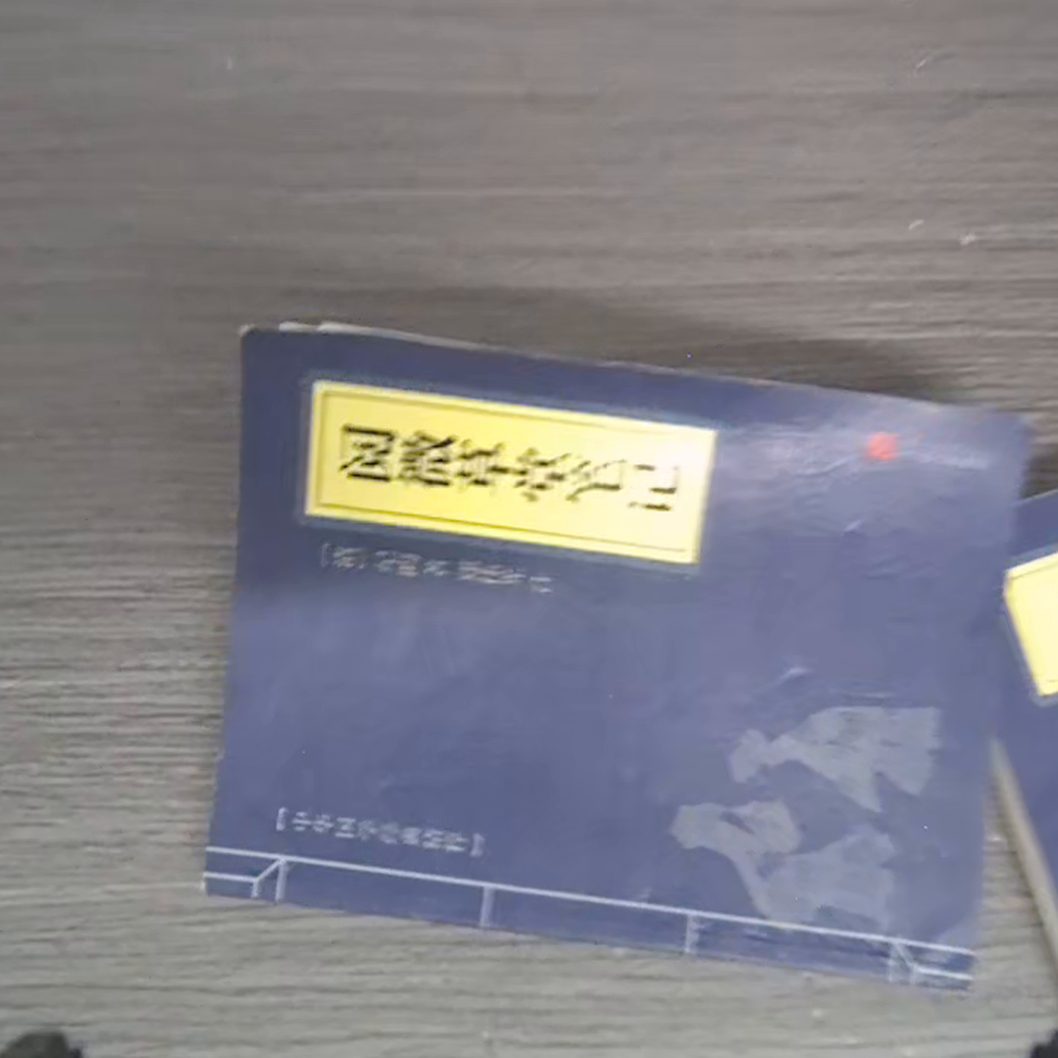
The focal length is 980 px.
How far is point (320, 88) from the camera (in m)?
0.274
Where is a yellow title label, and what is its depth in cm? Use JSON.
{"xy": [585, 481], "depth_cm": 23.0}
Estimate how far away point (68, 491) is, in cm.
25.3
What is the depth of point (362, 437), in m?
0.222
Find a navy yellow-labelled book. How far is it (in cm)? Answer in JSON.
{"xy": [616, 610], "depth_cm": 23.5}
